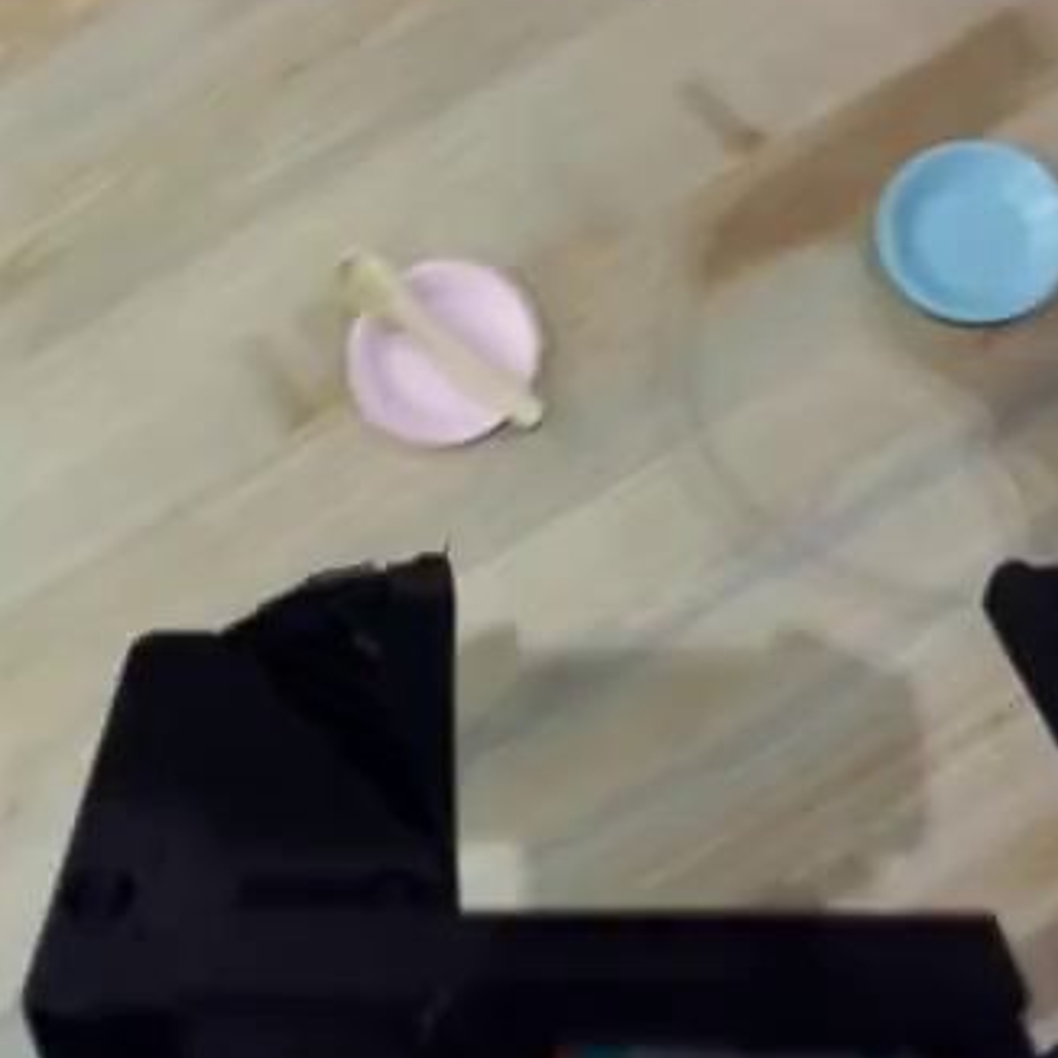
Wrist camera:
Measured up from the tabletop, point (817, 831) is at 0 mm.
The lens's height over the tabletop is 486 mm.
